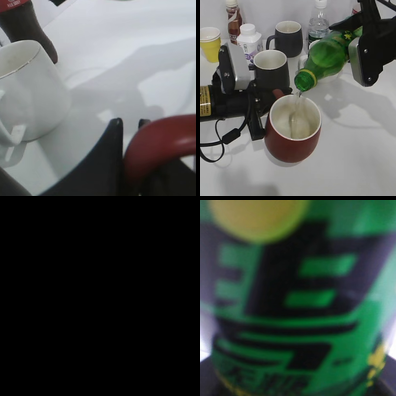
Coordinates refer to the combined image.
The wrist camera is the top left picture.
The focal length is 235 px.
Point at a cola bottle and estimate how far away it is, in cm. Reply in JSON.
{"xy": [14, 8], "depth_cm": 33.3}
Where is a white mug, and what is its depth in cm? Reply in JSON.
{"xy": [14, 90], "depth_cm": 23.4}
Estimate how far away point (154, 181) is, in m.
0.068
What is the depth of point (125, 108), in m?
0.275
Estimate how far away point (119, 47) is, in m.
0.399
